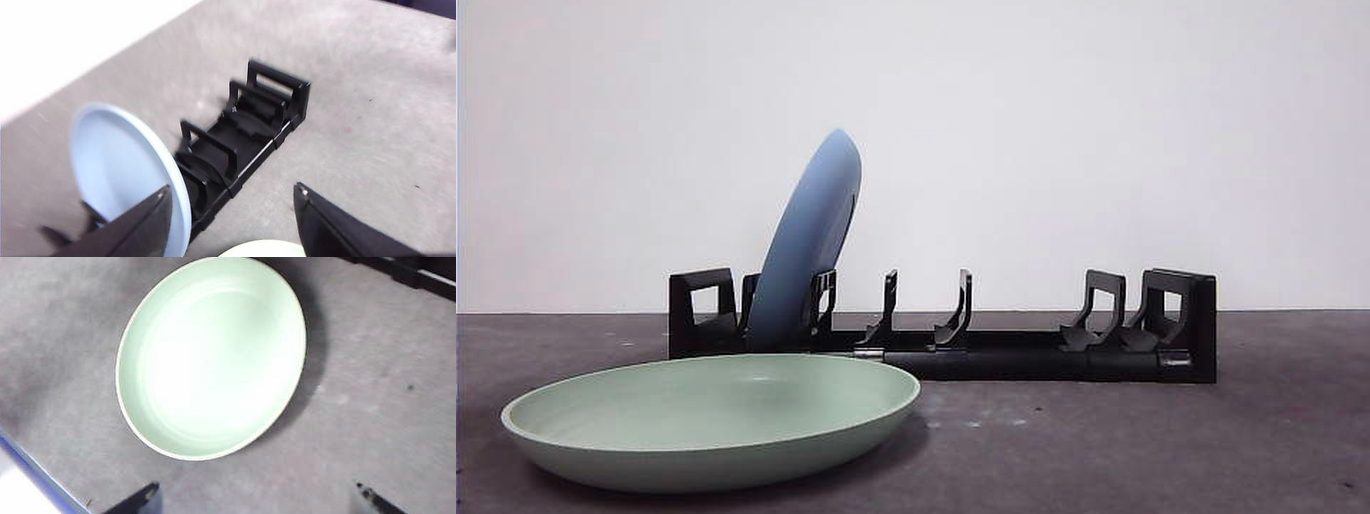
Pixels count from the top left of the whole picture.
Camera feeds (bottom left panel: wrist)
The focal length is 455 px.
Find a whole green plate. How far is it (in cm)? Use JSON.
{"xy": [212, 358], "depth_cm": 44.8}
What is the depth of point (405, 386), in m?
0.37
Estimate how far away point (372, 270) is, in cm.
40.5
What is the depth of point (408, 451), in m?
0.36
